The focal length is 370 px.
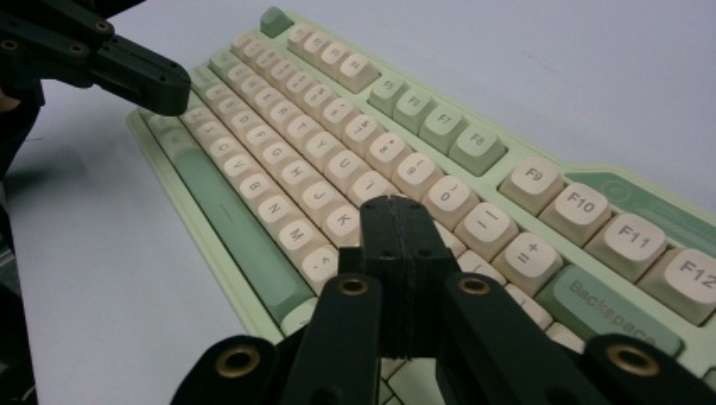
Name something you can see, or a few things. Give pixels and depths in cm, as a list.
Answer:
- keyboard [355, 108]: 18.8 cm

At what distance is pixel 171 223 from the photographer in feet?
0.70

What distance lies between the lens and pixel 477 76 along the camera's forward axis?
0.772 ft

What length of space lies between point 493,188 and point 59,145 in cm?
31.5

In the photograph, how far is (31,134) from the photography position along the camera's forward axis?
0.971 ft

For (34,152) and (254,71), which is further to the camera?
(34,152)

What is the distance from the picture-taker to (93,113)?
0.30 meters

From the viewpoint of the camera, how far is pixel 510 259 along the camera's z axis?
0.13 m

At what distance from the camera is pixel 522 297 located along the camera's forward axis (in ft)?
0.40

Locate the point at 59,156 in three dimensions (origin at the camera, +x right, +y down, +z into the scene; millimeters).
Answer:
(-222, -34, 272)

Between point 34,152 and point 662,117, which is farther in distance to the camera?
point 34,152

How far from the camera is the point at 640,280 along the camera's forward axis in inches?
4.77

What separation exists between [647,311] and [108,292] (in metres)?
0.24

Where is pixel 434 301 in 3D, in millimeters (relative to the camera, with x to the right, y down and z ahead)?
(16, 20, 76)

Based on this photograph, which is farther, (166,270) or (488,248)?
(166,270)

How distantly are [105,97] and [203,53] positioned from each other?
0.09m

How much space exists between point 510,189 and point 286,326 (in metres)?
0.10

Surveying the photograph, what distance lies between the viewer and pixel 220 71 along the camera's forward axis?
0.24 meters
